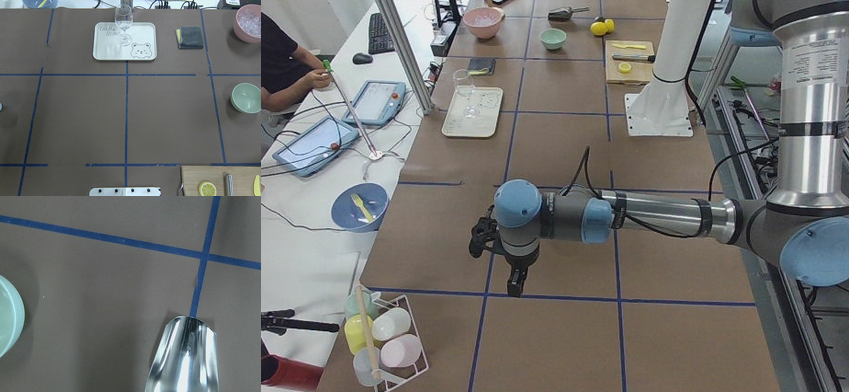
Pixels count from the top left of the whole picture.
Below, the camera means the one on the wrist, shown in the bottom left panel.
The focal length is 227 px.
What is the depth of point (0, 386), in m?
0.34
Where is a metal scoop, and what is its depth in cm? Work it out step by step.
Pixel: (184, 372)
Endpoints: (152, 364), (217, 364)
Size in pixels = 217 - 152 = 65 px
Physical size ~ 9.1 cm
Depth = focal length * physical size / size in pixels = 227 * 9.1 / 65 = 31.8 cm
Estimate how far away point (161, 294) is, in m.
0.33
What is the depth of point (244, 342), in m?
0.33
